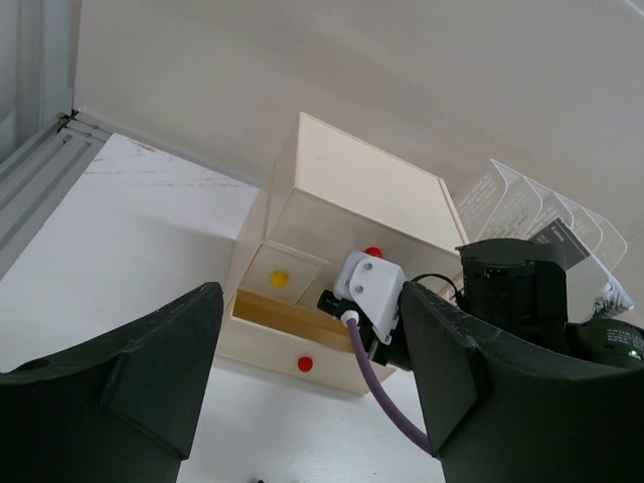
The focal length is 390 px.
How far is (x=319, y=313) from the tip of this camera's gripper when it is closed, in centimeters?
35.4

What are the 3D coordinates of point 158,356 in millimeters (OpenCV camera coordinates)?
(-40, 27, 95)

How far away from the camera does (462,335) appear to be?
0.091 metres

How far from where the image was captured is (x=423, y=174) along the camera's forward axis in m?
0.543

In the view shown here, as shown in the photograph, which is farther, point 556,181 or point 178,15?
point 556,181

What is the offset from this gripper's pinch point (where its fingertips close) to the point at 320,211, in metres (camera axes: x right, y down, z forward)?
(0.002, -0.051, 0.240)

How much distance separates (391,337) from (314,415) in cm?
20.8

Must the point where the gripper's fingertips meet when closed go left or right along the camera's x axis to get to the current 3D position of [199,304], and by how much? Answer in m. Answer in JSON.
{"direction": "left", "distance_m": 0.034}

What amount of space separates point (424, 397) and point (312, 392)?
16.53 inches

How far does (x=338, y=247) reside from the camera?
16.58 inches

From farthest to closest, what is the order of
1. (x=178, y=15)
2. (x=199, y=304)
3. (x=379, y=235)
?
(x=178, y=15), (x=379, y=235), (x=199, y=304)

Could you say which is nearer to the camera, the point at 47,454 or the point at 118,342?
the point at 47,454

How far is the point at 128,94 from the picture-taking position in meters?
0.661

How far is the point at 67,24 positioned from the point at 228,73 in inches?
11.62

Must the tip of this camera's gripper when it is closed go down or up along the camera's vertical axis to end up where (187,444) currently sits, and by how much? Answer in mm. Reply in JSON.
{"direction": "down", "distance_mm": 41}

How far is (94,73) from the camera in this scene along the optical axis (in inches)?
25.18

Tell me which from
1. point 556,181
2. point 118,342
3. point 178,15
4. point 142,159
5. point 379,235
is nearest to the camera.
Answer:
point 118,342

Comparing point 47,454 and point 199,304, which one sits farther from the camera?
point 199,304

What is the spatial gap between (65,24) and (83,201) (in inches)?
13.94

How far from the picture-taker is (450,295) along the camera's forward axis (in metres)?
0.478

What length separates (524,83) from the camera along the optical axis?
2.163 ft

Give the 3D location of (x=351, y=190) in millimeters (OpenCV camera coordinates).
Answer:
(29, -60, 419)

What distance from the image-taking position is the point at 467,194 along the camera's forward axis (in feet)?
2.233

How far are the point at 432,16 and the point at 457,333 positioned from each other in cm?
63.4

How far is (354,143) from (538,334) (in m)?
0.320

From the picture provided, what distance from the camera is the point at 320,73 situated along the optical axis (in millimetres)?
643

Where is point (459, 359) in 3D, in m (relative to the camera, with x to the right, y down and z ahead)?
(0.029, 0.025, 0.086)
